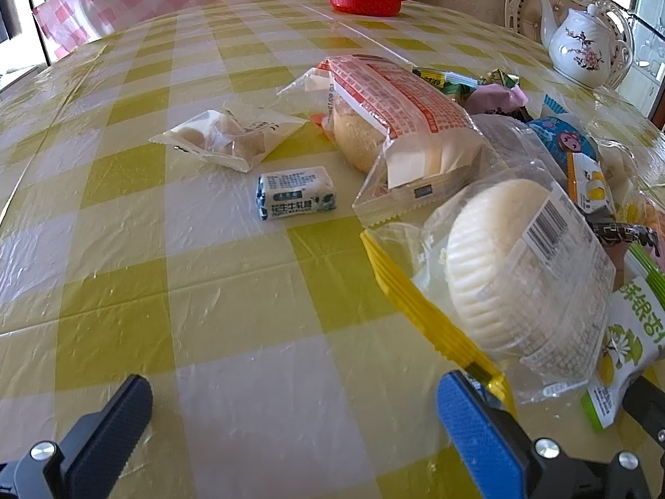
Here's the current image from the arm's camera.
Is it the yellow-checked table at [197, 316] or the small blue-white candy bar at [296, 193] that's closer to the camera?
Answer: The yellow-checked table.
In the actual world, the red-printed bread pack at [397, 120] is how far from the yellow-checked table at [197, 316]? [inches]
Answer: ~4.6in.
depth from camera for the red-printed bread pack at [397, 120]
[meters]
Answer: ~0.132m.
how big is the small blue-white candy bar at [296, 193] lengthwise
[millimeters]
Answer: ~38mm.
